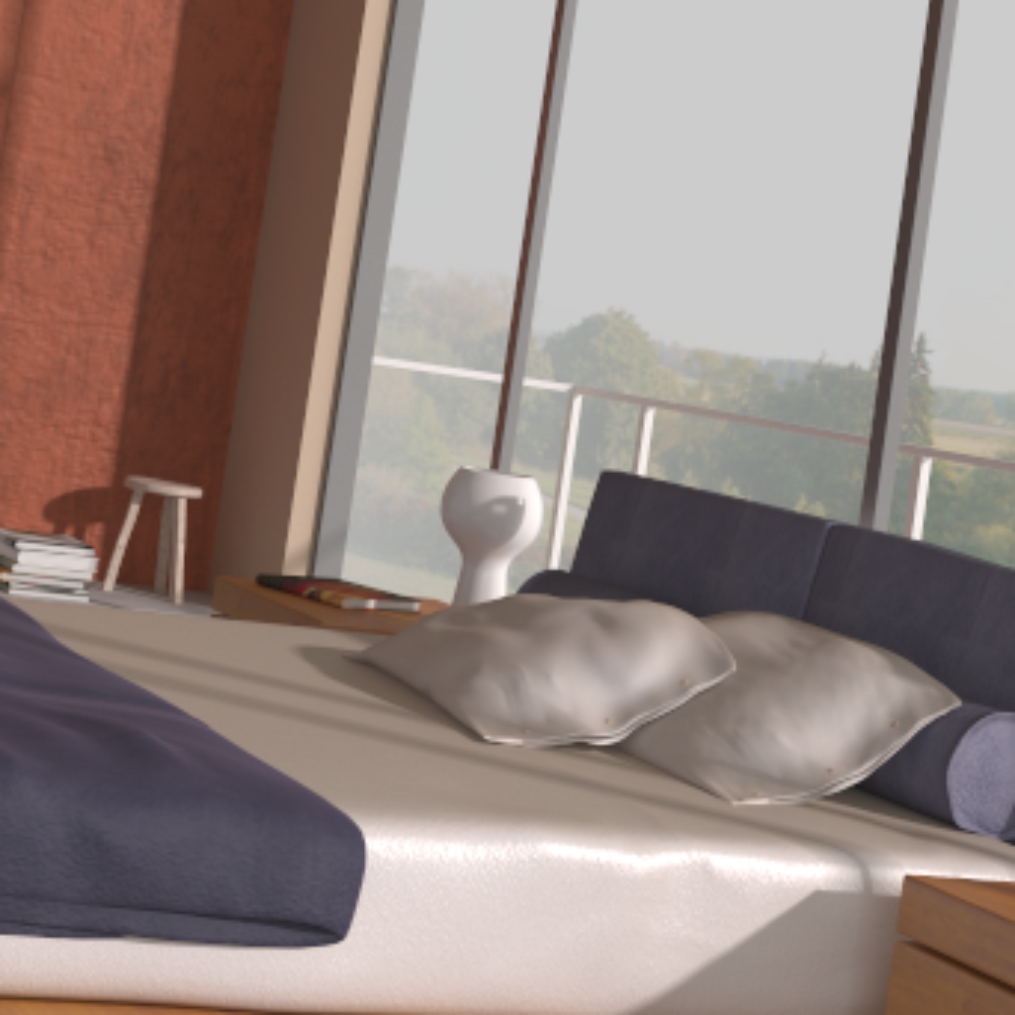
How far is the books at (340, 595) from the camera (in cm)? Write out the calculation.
Edge pixels: (261, 575), (420, 612)
True size ≈ 36.5 cm
Size in pixels = √((420 − 261)² + (612 − 575)²) = 163 px
Focal length ≈ 2630 px
Depth = focal length × true size ÷ size in pixels = 2630 × 36.5 ÷ 163 = 588.9 cm
